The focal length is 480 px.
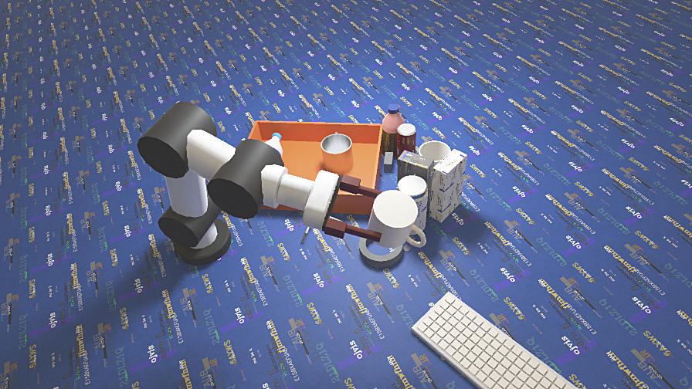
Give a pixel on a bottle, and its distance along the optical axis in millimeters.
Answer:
(391,130), 1351 millimeters

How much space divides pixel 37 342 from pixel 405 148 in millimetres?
1020

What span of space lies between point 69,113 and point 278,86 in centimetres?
76.5

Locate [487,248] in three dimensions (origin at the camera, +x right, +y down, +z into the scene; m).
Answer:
(0.351, 0.135, 1.178)

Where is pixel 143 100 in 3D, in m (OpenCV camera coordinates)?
(-0.748, -0.346, 1.753)

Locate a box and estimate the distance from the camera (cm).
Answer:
[447,184], 115.7 cm

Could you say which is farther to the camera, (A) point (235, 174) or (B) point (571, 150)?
(B) point (571, 150)

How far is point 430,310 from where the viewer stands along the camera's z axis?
1056 mm

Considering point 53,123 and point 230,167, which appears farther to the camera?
point 53,123

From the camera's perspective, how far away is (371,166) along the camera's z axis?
4.636ft

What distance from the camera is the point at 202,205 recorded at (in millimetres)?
1109

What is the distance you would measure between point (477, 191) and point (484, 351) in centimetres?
48.0

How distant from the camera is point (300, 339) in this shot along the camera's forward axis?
1.045 m

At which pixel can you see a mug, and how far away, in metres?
(395, 219), 0.870 metres

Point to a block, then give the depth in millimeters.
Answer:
(388, 162), 1372 millimeters

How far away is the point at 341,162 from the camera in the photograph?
136.2 centimetres

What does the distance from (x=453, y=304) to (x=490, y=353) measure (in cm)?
13.0

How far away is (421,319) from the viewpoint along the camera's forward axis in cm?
104.3

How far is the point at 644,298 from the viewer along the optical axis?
1055 mm

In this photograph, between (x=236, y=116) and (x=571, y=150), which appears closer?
(x=571, y=150)

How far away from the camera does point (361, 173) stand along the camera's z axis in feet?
4.578
